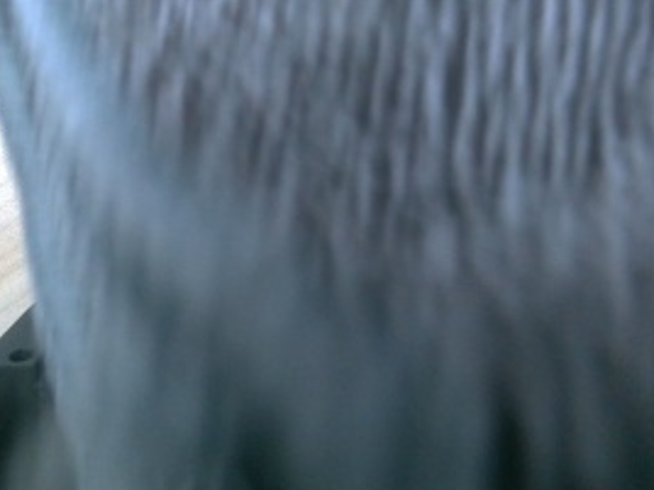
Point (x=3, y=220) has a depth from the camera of 107 millimetres.
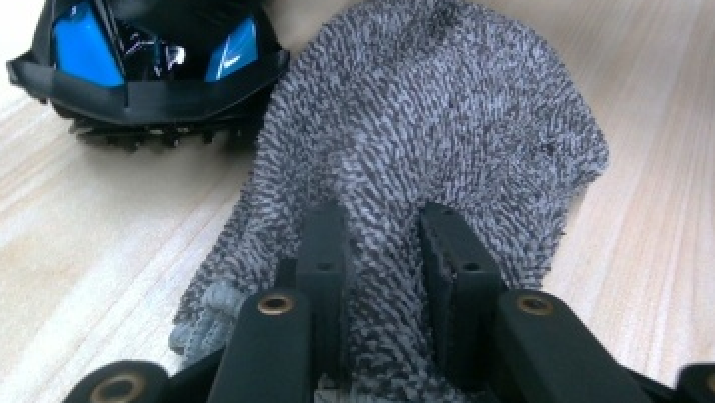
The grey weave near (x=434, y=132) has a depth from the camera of 100 millimetres.
